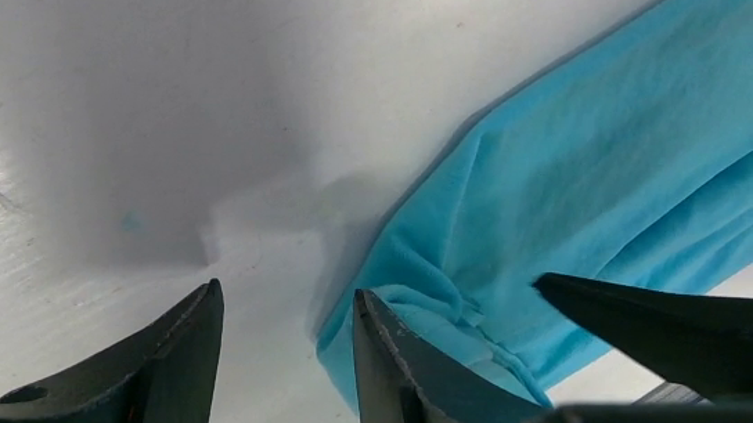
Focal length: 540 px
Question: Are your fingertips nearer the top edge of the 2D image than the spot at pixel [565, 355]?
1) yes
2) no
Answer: 1

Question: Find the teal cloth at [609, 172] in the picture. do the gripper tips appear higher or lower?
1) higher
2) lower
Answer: 2

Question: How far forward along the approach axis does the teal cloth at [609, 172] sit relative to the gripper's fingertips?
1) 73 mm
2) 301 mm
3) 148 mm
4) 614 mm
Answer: 1

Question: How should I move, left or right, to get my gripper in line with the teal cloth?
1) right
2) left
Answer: 1

